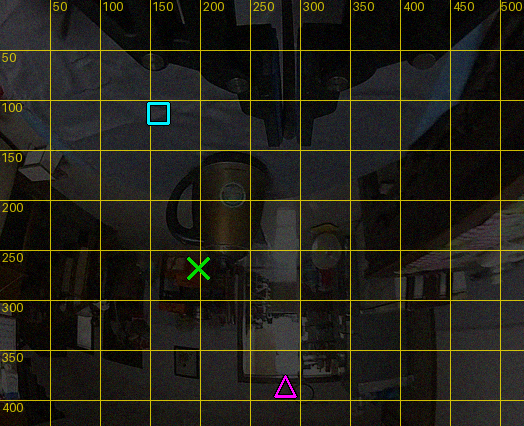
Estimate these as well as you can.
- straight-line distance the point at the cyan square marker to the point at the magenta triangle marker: 4.56 m.
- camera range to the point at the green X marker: 4.19 m.
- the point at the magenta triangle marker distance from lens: 3.86 m.
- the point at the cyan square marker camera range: 0.46 m.
